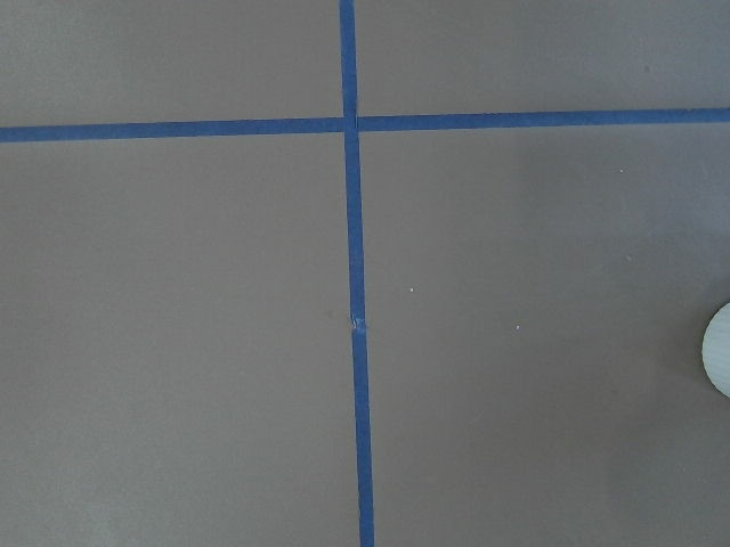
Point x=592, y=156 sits 36.4 cm from the camera.
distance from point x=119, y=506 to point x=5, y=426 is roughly 9.3 cm
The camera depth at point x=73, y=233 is 35.0 cm.
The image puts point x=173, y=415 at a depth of 35.7 cm.
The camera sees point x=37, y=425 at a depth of 35.4 cm.
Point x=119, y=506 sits 35.8 cm from the camera.
